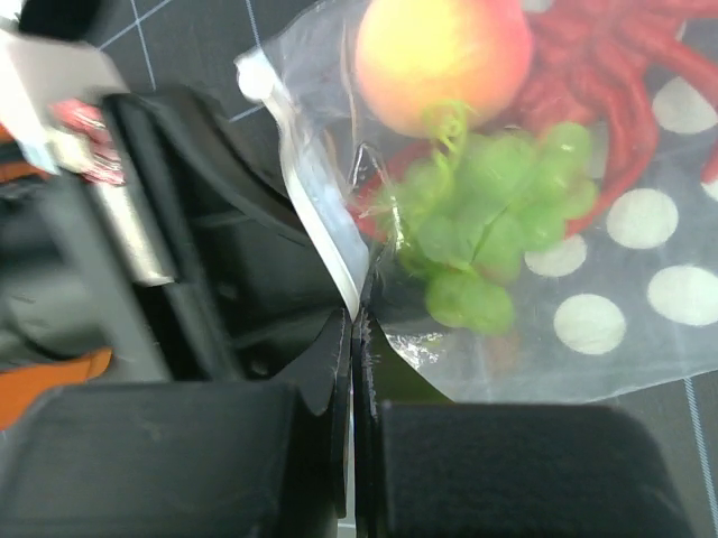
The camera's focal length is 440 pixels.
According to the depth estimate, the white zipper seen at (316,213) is 145 mm from the camera.
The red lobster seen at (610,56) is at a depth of 206 mm.
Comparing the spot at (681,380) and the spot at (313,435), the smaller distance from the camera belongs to the spot at (313,435).
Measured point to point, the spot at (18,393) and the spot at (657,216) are 480 mm apart.
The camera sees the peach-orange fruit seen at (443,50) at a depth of 213 mm.
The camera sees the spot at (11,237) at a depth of 131 mm.
